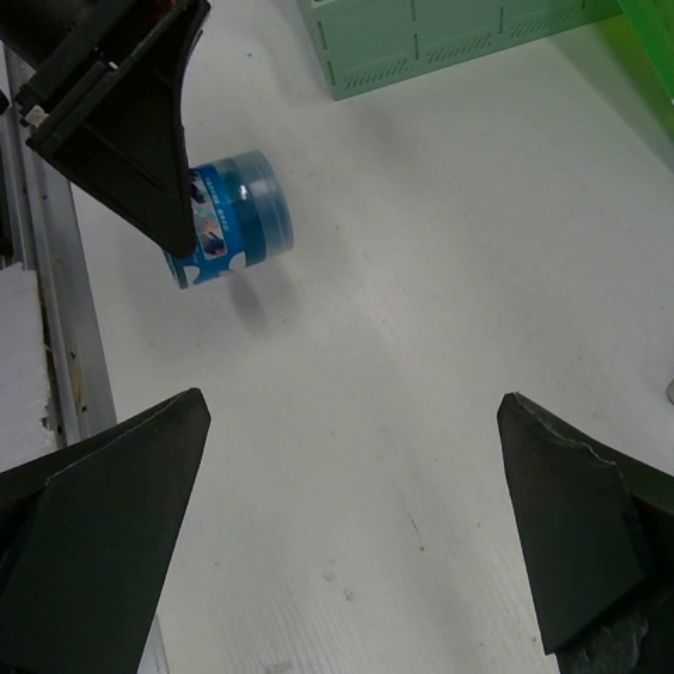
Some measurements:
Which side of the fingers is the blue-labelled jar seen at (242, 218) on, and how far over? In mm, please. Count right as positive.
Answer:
-69
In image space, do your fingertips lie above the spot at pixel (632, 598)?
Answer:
yes
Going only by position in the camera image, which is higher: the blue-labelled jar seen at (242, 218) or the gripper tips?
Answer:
the blue-labelled jar seen at (242, 218)
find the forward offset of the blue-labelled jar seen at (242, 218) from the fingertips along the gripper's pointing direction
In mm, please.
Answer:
167
